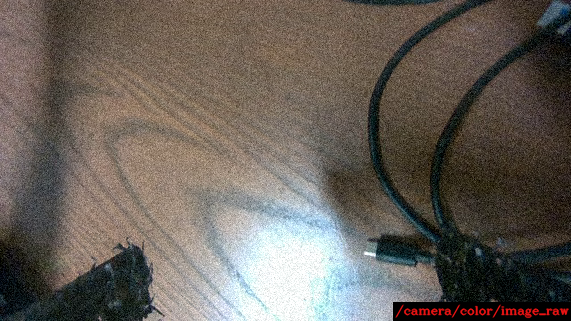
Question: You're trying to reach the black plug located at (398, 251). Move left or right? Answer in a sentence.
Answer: The side of the gripper that the black plug located at (398, 251) is on is the right.

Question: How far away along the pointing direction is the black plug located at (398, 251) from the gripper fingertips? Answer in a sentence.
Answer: Projected onto the approach axis, the distance from the fingertips to the black plug located at (398, 251) comes to 46 mm.

